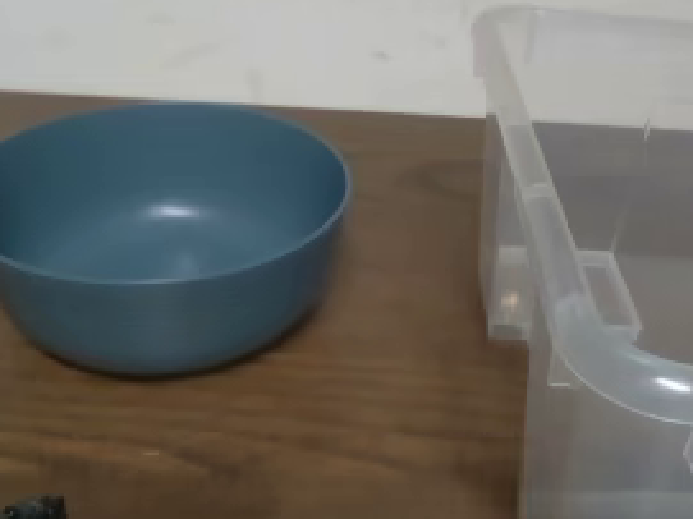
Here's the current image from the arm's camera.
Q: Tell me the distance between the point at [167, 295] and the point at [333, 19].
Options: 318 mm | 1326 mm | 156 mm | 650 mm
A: 318 mm
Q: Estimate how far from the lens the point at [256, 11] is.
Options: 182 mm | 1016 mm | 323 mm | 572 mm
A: 572 mm
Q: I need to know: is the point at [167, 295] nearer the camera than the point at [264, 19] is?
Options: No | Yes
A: Yes
